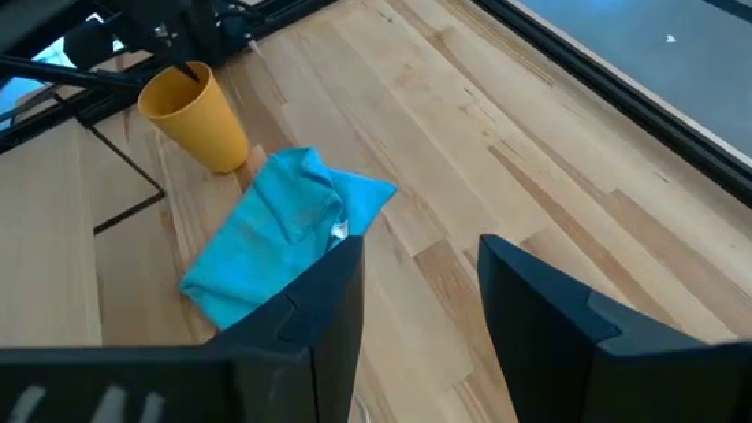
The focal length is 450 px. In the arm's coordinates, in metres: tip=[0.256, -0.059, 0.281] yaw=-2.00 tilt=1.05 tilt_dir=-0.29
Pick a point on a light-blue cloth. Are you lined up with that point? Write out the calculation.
Light-blue cloth: pixel (308, 204)
Where the gripper would land if lowered vertically: below the picture
Gap right in the picture ≈ -0.161 m
Gap up in the picture ≈ 0.227 m
Picture right, in the arm's axes = (cos(yaw), sin(yaw)) = (cos(-2.00), sin(-2.00)) = (-0.416, -0.909)
Picture up, in the arm's axes = (-sin(yaw), cos(yaw)) = (0.909, -0.416)
Move = gap right * picture right + gap up * picture up = -0.161 * (-0.416, -0.909) + 0.227 * (0.909, -0.416) = (0.273, 0.052) m
Goal = tip + move = (0.256, -0.059) + (0.273, 0.052) = (0.529, -0.007) m
Distance to move = sqrt(0.273^2 + 0.052^2) = 0.278 m
Lined up (within 0.02 m)? 0.278 >= 0.02, so no
